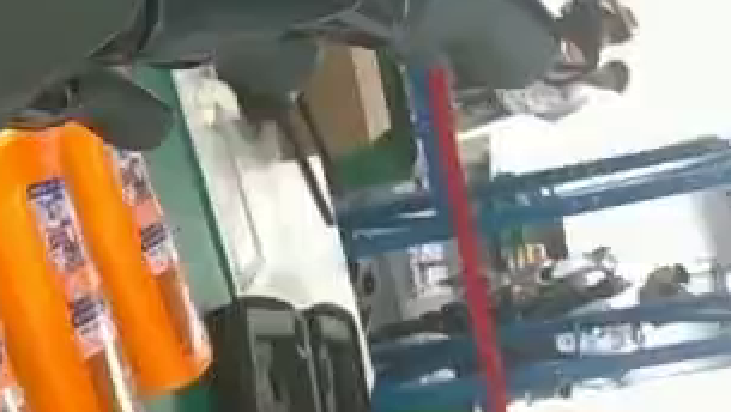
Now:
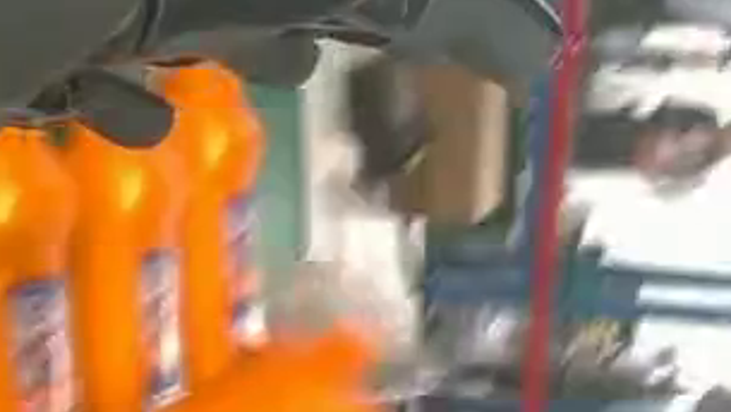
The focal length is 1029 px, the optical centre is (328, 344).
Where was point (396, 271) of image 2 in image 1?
[308, 212]
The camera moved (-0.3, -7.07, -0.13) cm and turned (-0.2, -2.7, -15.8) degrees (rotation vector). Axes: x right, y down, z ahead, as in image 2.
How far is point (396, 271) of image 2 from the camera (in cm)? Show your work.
In image 1: (308, 212)
Lens distortion: small
Without the rotation = (308, 212) rotated by (0.2, 2.7, 15.8) degrees = (393, 214)
Parallax in y = 214 − 271 = -57 px
Pixels from centre = 214 − 344 = -130 px
Depth = (focal length × move down − pixels from centre × move ahead) / parallax = (1029 × (-7.07) − (-130) × (-0.13)) / (-57) = (-7275.03 − 16.9) / (-57) = -7291.93 / (-57) = 127.9 cm
